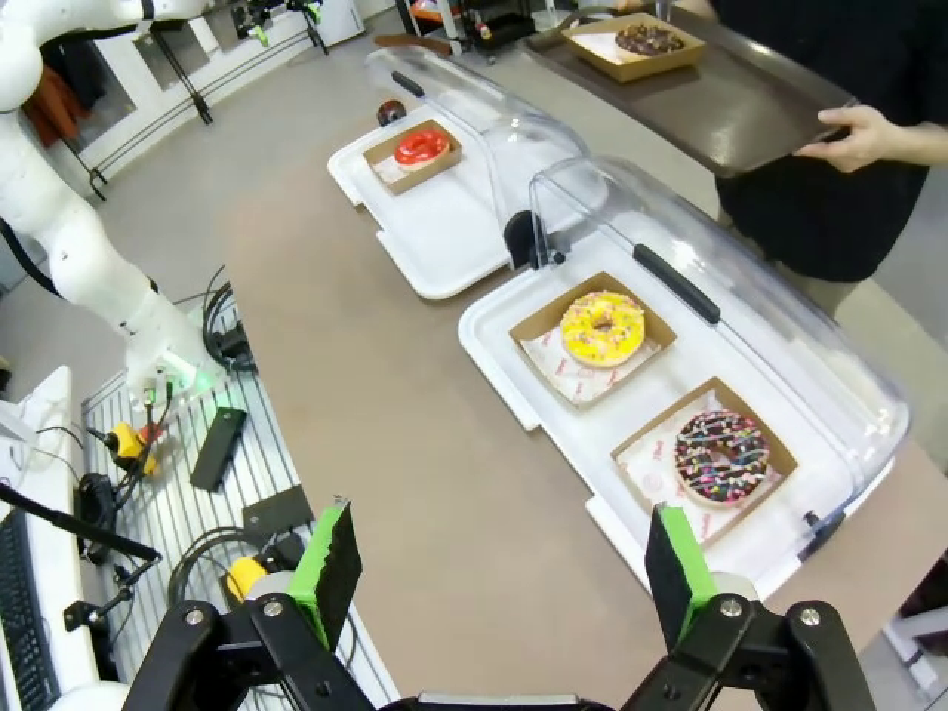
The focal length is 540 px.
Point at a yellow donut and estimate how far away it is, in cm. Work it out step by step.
Location: (603, 325)
Endpoints: (562, 330), (643, 330)
Apparent size = 643 − 562 = 81 px
Actual size ≈ 9.1 cm
Distance from the camera = focal length × actual size / apparent size = 540 × 9.1 / 81 = 60.7 cm
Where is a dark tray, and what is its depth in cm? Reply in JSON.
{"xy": [738, 111], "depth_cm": 47.3}
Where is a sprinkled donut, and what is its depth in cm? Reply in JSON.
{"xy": [722, 452], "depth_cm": 46.9}
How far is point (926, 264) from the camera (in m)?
1.496
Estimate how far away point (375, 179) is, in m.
0.869
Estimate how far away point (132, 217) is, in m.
2.769
